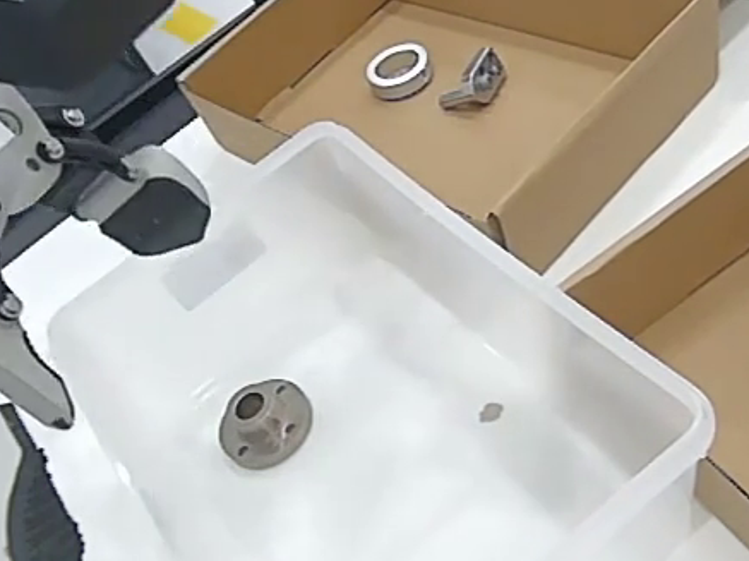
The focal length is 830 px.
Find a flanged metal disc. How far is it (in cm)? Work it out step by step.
Pixel: (269, 419)
Endpoints: (220, 424), (311, 424)
Apparent size = 311 - 220 = 91 px
Real size ≈ 5.0 cm
Distance from the camera = focal length · real size / apparent size = 830 · 5.0 / 91 = 45.6 cm
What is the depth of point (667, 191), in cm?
48.7
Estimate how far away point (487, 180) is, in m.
0.533
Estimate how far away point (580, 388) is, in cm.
38.8
